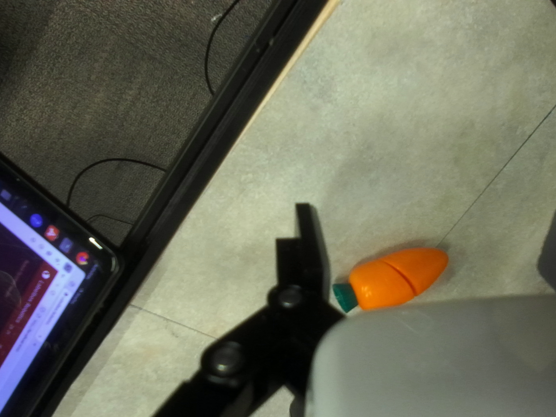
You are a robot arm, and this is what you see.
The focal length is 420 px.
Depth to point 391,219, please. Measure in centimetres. About 28 centimetres.
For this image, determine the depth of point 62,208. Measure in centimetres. 24 centimetres.
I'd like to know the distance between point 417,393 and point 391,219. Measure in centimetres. ~23 centimetres
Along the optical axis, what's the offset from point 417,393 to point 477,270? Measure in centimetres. My estimate is 26 centimetres.
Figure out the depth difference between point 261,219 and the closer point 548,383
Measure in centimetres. by 20 centimetres
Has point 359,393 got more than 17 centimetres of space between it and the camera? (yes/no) No.
